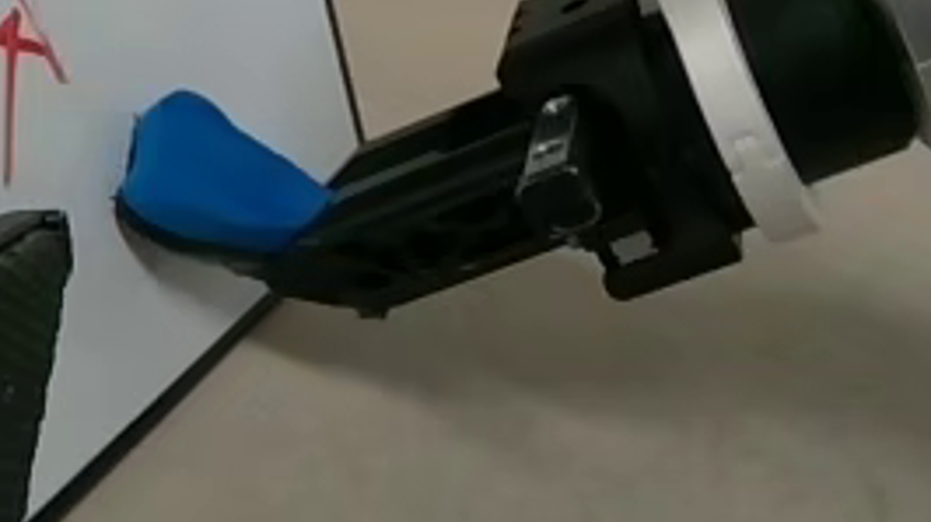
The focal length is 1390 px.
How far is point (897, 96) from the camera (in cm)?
25.8
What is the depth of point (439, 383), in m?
0.333
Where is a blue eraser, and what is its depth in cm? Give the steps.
Pixel: (208, 183)
Edge pixels: (135, 136), (285, 245)
Span in the image = √((285 - 135)² + (245 - 136)²) = 185 px
Actual span ≈ 3.9 cm
Depth = focal length × actual span / span in the image = 1390 × 3.9 / 185 = 29.3 cm
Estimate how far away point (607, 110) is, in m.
0.264
